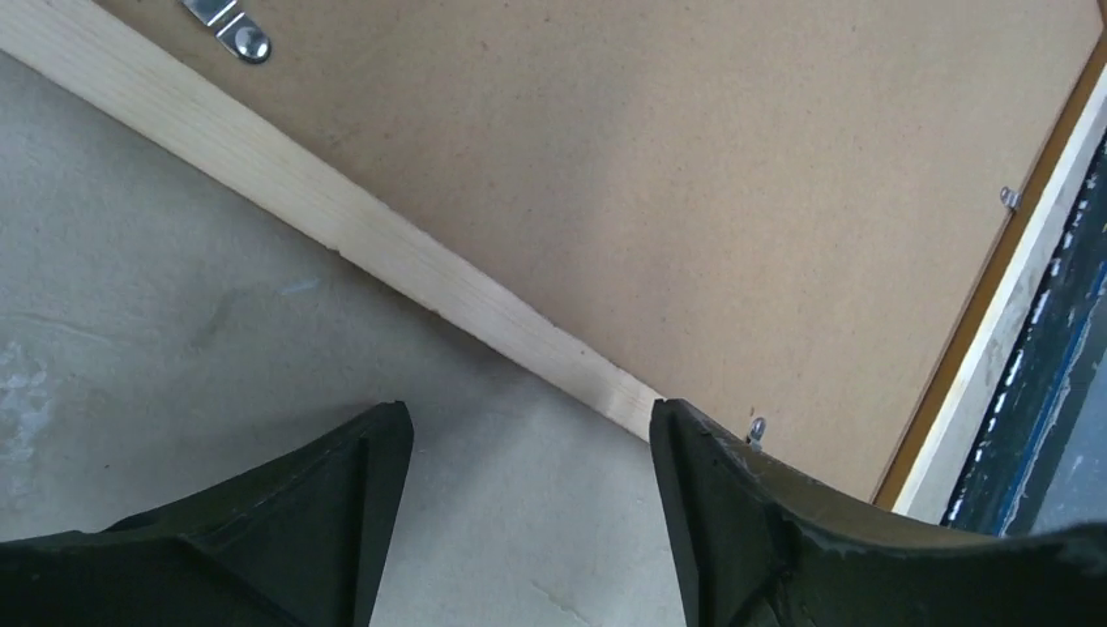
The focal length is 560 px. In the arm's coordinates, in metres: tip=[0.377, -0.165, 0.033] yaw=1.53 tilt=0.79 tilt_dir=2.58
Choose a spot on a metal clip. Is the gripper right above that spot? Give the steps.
Metal clip: at (240, 35)
Going straight down, the gripper lands at: (503, 392)
Gap right in the image ≈ -0.062 m
Gap up in the image ≈ 0.087 m
Image right, in the arm's axes = (cos(yaw), sin(yaw)) = (cos(1.53), sin(1.53)) = (0.041, 0.999)
Image up, in the arm's axes = (-sin(yaw), cos(yaw)) = (-0.999, 0.041)
Move = gap right × image right + gap up × image up = -0.062 × (0.041, 0.999) + 0.087 × (-0.999, 0.041) = (-0.089, -0.058) m
Goal = tip + move = (0.377, -0.165) + (-0.089, -0.058) = (0.288, -0.223) m
Distance to move = √((-0.089)² + (-0.058)²) = 0.106 m
Lined up (within 0.02 m)? 0.106 ≥ 0.02, so no
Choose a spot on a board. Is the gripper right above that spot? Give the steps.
Board: at (713, 169)
Going straight down, the gripper lands at: (503, 392)
Gap right in the image ≈ 0.076 m
Gap up in the image ≈ 0.068 m
Image right, in the arm's axes = (cos(yaw), sin(yaw)) = (cos(1.53), sin(1.53)) = (0.041, 0.999)
Image up, in the arm's axes = (-sin(yaw), cos(yaw)) = (-0.999, 0.041)
Move = gap right × image right + gap up × image up = 0.076 × (0.041, 0.999) + 0.068 × (-0.999, 0.041) = (-0.065, 0.079) m
Goal = tip + move = (0.377, -0.165) + (-0.065, 0.079) = (0.312, -0.086) m
Distance to move = √((-0.065)² + 0.079²) = 0.102 m
Lined up (within 0.02 m)? 0.102 ≥ 0.02, so no
